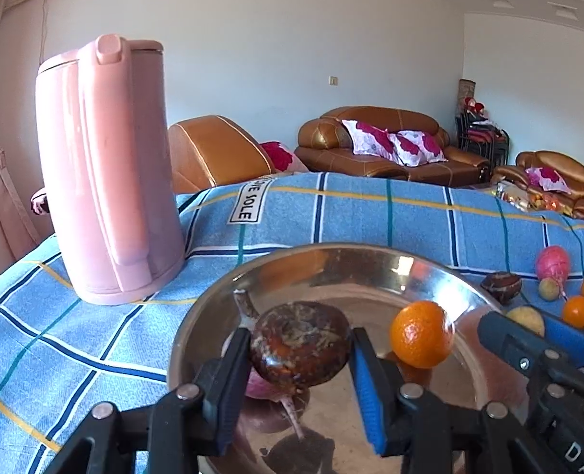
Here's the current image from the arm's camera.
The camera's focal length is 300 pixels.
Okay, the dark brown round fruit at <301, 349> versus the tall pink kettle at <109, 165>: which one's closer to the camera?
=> the dark brown round fruit
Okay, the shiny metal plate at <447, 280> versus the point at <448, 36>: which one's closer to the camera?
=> the shiny metal plate at <447, 280>
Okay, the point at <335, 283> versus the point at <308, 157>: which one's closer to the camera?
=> the point at <335, 283>
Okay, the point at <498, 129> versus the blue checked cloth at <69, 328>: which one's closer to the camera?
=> the blue checked cloth at <69, 328>
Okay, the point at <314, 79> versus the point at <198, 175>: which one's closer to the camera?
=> the point at <198, 175>
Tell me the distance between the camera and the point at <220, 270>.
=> 28.1 centimetres
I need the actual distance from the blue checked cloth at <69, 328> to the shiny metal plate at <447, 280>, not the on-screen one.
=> 33.3 centimetres
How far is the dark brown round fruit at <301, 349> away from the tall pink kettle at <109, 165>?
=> 14.5 centimetres
